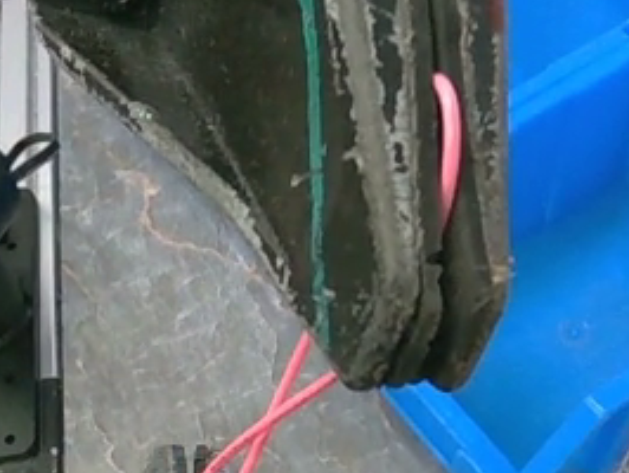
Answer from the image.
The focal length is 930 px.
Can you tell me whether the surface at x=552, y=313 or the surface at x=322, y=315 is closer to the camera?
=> surface at x=322, y=315
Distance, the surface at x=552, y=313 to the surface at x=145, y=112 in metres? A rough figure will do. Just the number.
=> 0.46
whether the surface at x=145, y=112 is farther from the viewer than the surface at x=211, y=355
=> no
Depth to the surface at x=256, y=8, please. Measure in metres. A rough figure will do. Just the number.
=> 0.10
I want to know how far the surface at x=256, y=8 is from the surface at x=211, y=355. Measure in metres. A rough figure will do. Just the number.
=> 0.45
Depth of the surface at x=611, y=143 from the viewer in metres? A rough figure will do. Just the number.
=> 0.55
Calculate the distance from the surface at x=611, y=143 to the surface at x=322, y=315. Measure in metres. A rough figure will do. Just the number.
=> 0.50
